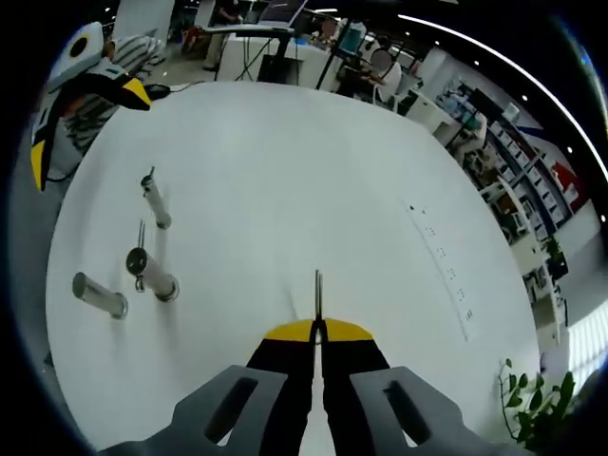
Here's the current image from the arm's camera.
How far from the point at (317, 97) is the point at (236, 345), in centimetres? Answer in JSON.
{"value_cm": 58.9}
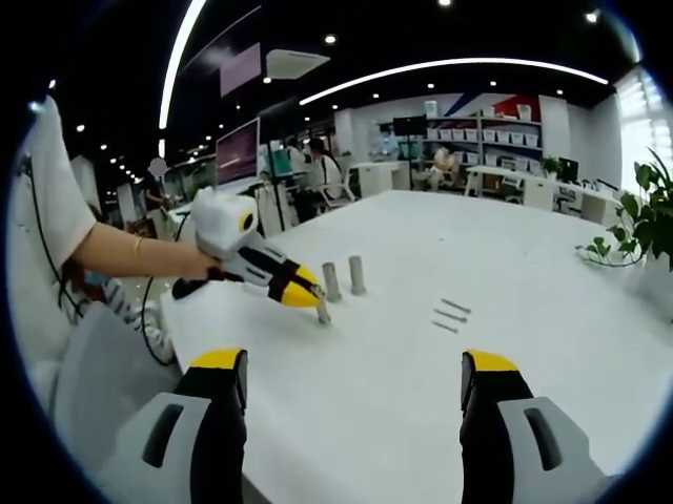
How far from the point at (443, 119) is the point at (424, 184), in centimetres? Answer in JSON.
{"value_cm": 204.1}
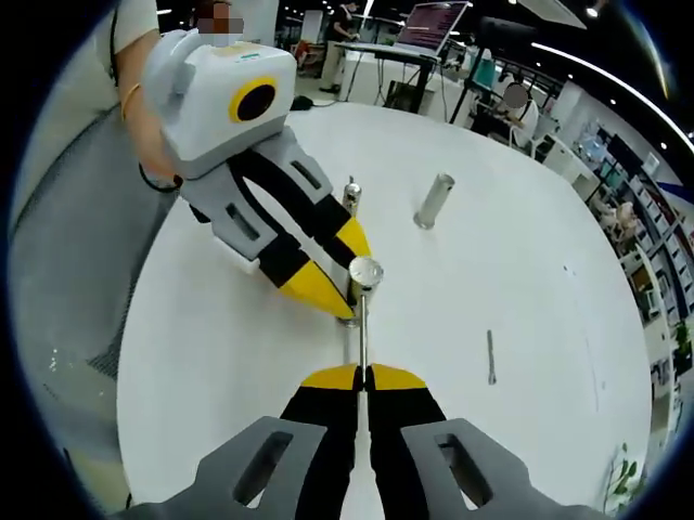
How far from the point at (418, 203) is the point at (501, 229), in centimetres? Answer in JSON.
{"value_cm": 13.5}
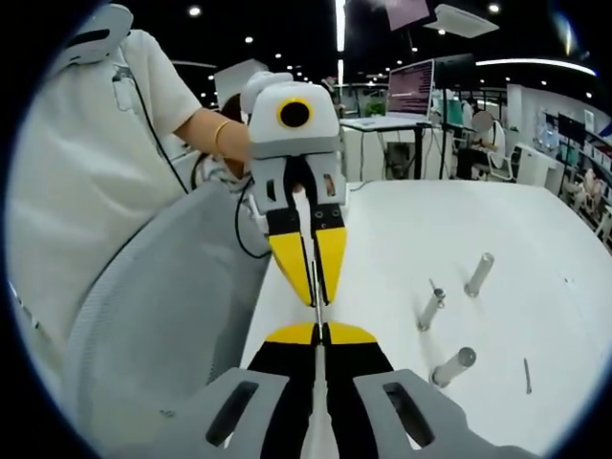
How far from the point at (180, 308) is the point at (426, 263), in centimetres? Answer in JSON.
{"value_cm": 35.8}
